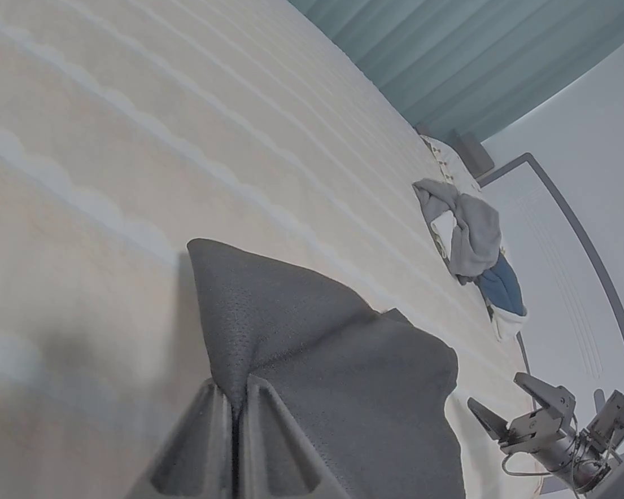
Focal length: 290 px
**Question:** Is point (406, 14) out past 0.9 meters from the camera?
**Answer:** Yes.

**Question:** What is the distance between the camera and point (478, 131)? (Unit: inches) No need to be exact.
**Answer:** 68

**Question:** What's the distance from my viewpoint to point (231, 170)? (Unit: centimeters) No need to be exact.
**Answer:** 20

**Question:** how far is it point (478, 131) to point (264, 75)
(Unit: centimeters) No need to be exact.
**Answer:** 187

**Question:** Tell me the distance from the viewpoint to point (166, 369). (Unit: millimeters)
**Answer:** 110

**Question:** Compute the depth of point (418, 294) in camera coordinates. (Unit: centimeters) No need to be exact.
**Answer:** 38

